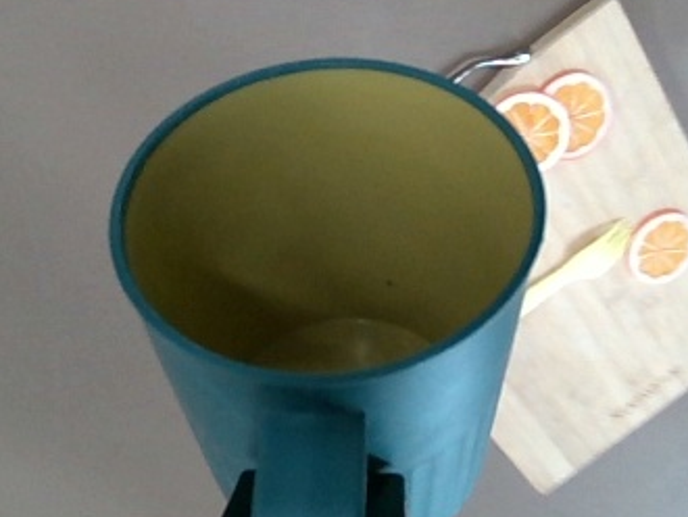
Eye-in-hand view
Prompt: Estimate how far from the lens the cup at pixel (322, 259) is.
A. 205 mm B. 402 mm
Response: A.

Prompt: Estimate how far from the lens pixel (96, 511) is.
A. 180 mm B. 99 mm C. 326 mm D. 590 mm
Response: D.

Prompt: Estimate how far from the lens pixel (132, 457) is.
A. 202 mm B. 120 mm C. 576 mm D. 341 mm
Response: C.

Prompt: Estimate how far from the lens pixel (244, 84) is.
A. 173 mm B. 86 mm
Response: A.

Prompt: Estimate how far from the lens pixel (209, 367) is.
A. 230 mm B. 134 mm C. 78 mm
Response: B.

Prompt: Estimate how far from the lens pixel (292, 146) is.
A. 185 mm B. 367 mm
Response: A.

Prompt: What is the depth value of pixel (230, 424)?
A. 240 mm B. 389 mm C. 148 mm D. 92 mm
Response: C.

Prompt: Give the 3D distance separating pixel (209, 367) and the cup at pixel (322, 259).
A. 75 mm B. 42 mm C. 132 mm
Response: A.

